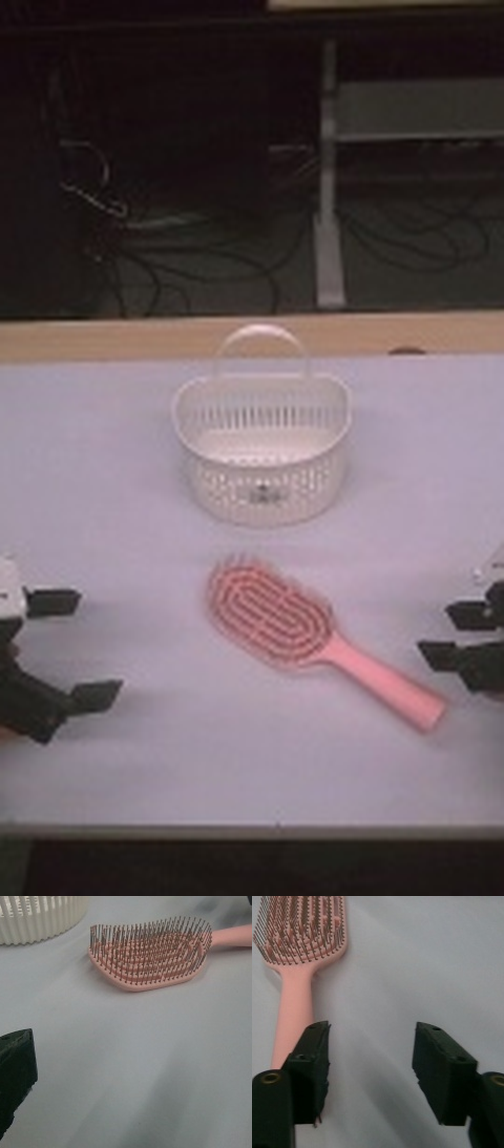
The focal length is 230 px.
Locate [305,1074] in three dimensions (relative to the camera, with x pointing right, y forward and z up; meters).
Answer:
(-0.023, 0.069, -0.017)

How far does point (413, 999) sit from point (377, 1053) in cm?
4.8

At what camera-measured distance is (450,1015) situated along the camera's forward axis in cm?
16.3

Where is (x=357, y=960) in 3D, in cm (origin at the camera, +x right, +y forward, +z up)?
(-1.7, 18.4, 5.0)

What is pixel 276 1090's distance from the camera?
6.0 centimetres

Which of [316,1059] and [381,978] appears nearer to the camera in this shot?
[316,1059]

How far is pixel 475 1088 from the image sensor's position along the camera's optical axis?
7.3cm

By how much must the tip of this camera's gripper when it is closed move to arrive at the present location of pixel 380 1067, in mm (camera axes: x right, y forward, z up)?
(7, 34, -22)

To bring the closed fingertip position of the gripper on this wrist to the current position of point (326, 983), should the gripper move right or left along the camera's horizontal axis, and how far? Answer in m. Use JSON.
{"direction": "left", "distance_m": 0.034}

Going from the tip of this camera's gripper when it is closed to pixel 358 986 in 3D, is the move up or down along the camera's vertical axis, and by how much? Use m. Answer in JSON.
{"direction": "up", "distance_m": 0.033}

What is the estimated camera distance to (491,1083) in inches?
2.75

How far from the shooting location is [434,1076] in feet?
0.275

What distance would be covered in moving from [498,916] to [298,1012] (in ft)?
0.600

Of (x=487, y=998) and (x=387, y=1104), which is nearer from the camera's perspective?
(x=387, y=1104)

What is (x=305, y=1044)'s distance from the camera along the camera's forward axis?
8.0cm

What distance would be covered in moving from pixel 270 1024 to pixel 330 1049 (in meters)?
0.050

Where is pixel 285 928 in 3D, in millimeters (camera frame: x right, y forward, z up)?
(-78, 184, 80)

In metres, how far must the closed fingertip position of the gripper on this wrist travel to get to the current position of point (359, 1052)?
0.041

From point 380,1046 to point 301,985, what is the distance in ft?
0.217

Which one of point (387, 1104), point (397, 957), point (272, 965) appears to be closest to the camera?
point (387, 1104)

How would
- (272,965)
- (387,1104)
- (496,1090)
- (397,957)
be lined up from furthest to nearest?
1. (397,957)
2. (272,965)
3. (387,1104)
4. (496,1090)

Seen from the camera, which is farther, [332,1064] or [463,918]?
[463,918]

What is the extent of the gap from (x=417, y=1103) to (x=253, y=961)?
17.0 centimetres

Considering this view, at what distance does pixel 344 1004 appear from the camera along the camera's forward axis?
0.546ft

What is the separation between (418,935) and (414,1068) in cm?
13.1

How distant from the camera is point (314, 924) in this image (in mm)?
183

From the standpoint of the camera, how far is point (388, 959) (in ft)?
0.605
